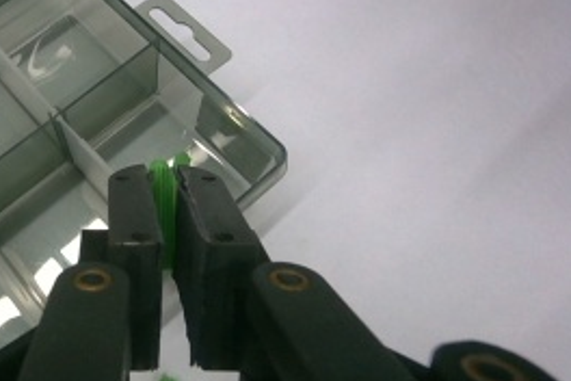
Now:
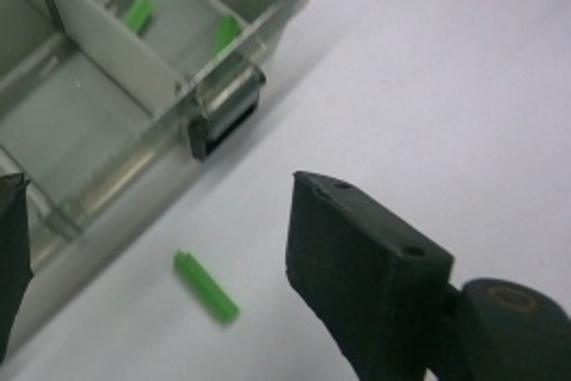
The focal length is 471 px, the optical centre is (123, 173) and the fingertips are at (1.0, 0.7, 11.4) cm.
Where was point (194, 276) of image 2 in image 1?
out of view
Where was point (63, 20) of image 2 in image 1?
[72, 155]
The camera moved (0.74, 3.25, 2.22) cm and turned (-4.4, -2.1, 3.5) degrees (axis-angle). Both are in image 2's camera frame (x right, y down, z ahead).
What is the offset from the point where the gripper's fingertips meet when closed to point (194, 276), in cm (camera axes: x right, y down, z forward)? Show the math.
Match in image 1: out of view, so can't triangulate
Depth by eye ≈ 14.4 cm
Right of the camera = (x − centre x) × depth ÷ focal length = (194 − 123) × 14.4 ÷ 471 = 2.2 cm
Down from the camera = (y − centre y) × depth ÷ focal length = (276 − 173) × 14.4 ÷ 471 = 3.1 cm
From the fingertips = (right, down, depth) − fingertips = (2.2, 3.1, 14.4) − (1.0, 0.7, 11.4) = (1.2, 2.4, 3.0) cm
Is that point where the fingertips would close? no
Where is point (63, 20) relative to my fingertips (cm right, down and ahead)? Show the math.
Match in image 1: (72, 155)
Lens distortion: small
Corrected for the turn = (72, 155) rotated by (4.4, 2.1, -3.5) degrees = (87, 121)
Disparity in y = 121 − 20 = 101 px
Pixels from centre = 121 − 173 = -52 px
Depth = (focal length × move down − pixels from centre × move ahead) ÷ disparity = (471 × 3.25 − (-52) × 2.22) ÷ 101 = (1530.75 − (-115.44)) ÷ 101 = 1646.19 ÷ 101 = 16.3 cm
Right of the camera = (x − centre x) × depth ÷ focal length = (63 − 123) × 16.3 ÷ 471 = -2.1 cm
Down from the camera = (y − centre y) × depth ÷ focal length = (20 − 173) × 16.3 ÷ 471 = -5.3 cm
From the fingertips = (right, down, depth) − fingertips = (-2.1, -5.3, 16.3) − (1.0, 0.7, 11.4) = (-3.1, -6.0, 4.9) cm
Is that point where the fingertips would close? no
